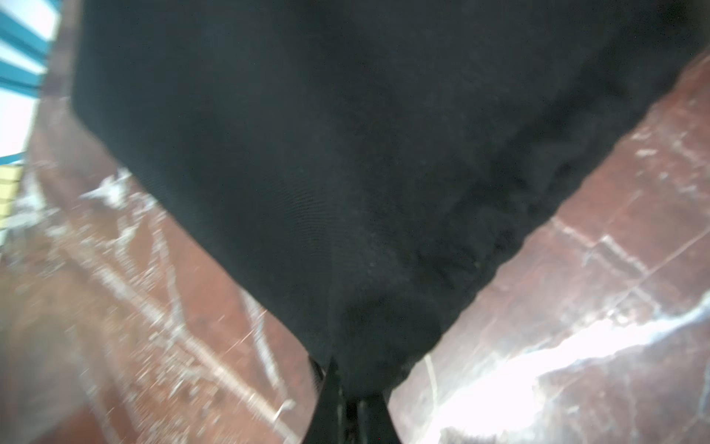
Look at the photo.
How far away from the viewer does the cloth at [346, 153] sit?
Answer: ~105mm.
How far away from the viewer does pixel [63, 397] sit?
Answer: ~221mm.
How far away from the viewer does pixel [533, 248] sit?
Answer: ~96mm.
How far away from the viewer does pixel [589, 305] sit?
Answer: ~93mm.
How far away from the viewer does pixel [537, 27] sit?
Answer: ~83mm.
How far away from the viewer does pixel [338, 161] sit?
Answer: ~107mm.
